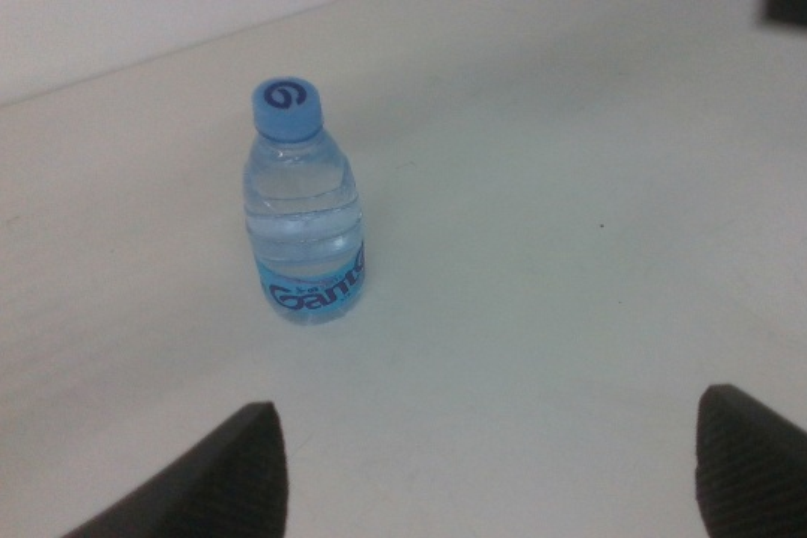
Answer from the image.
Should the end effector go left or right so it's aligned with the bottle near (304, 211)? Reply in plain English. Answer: Horizontally, the bottle near (304, 211) is offset from the gripper to the left.
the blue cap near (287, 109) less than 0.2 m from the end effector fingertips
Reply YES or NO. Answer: NO
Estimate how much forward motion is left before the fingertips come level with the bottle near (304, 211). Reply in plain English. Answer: The bottle near (304, 211) lies ahead of the gripper tips, along the gripper axis, by 228 mm.
